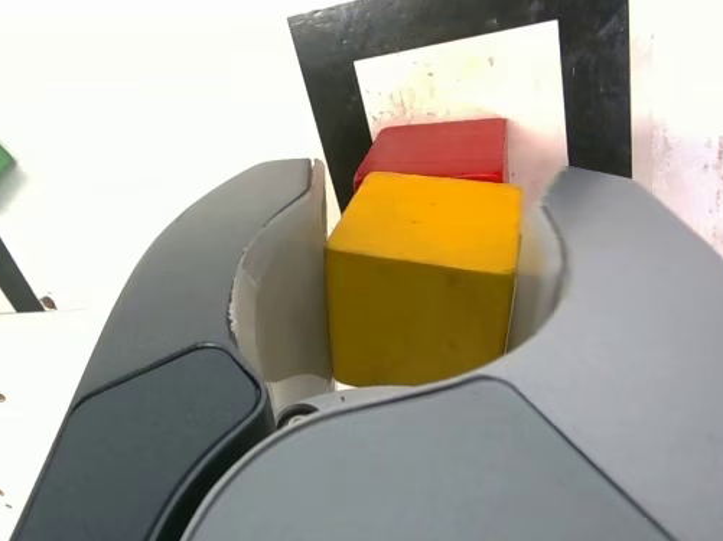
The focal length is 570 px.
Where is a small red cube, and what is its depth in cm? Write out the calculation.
Position in the image: (446, 149)
Edge pixels: (367, 157), (505, 150)
Span in the image = √((505 - 367)² + (157 - 150)²) = 138 px
True span ≈ 3.9 cm
Distance = focal length · true span / span in the image = 570 · 3.9 / 138 = 16.1 cm
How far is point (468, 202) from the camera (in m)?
0.13
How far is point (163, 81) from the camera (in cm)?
20.3
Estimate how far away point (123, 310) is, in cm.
8.2
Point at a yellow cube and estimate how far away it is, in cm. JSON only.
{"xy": [420, 247], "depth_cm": 11.3}
